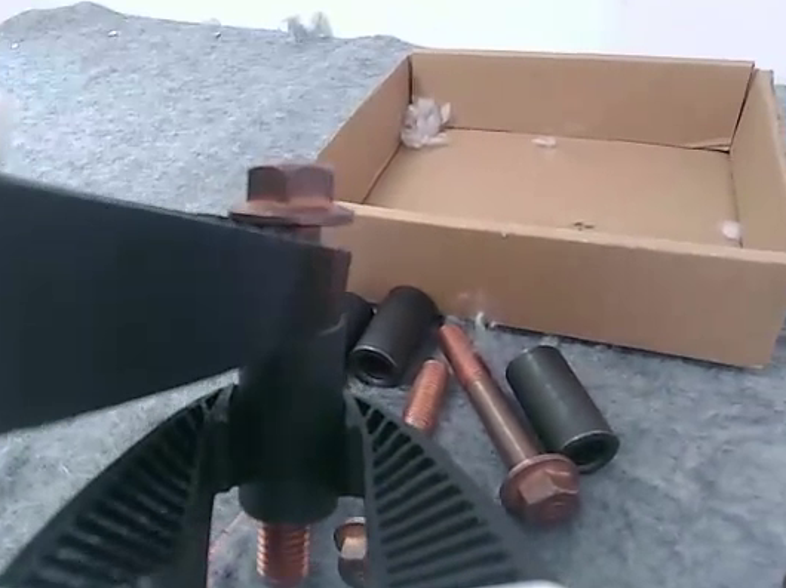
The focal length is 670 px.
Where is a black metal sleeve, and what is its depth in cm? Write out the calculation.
Position in the image: (571, 427)
Edge pixels: (522, 353), (598, 468)
Apparent span = √((598 - 522)² + (468 - 353)²) = 138 px
Actual span ≈ 3.7 cm
Distance from the camera = focal length × actual span / apparent span = 670 × 3.7 / 138 = 18.0 cm
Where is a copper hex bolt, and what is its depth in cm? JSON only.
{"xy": [542, 483], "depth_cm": 16.8}
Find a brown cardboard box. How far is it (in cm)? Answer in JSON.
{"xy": [588, 237], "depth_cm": 19.2}
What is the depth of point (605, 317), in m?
0.21
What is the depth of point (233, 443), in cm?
11.5
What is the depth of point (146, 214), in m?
0.06
